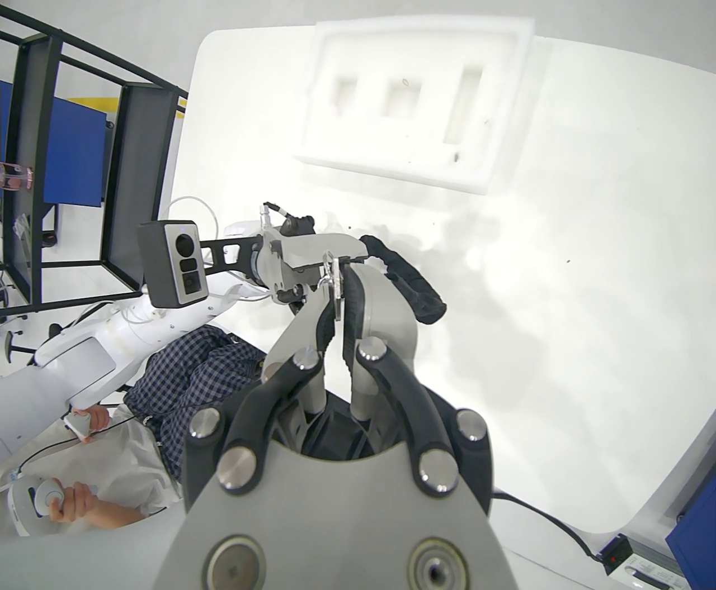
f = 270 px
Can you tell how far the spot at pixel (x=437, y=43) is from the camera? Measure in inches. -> 13.2 in
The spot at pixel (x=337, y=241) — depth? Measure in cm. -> 20.4 cm
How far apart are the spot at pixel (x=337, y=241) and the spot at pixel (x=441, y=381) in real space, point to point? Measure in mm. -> 315 mm
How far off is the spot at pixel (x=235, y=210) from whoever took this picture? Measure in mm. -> 544 mm
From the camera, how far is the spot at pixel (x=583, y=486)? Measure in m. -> 0.332 m
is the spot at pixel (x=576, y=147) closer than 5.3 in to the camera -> nope
